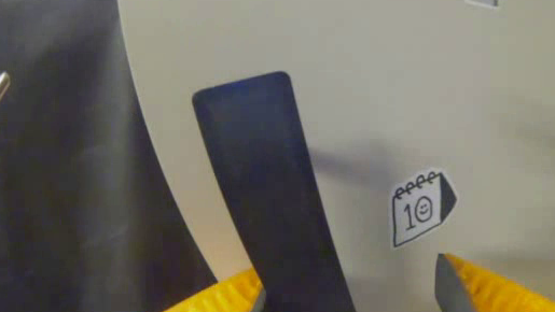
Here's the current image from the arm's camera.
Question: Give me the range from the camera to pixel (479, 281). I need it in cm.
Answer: 11.1 centimeters

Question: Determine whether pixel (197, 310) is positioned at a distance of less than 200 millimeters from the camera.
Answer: Yes

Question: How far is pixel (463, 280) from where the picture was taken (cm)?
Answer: 11.3 centimeters

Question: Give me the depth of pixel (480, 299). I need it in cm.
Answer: 9.9 centimeters

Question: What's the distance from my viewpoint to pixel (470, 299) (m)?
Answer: 0.099 meters

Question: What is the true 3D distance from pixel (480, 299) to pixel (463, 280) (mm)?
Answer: 14 millimeters

